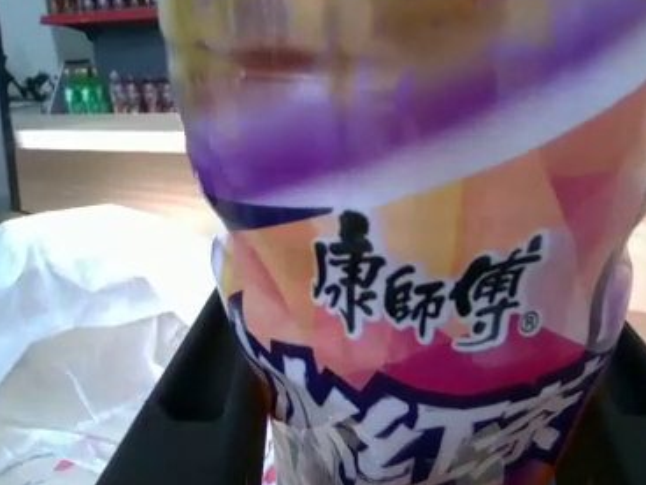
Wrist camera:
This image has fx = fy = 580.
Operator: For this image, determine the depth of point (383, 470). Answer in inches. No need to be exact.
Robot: 3 inches
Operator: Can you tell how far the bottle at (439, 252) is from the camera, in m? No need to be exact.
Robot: 0.06 meters
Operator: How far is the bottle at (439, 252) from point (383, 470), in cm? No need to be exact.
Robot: 4 centimeters
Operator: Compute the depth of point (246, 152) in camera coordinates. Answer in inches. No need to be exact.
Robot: 3 inches
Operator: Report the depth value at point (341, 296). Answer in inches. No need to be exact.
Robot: 3 inches
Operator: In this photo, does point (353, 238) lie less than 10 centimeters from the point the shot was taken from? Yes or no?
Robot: yes
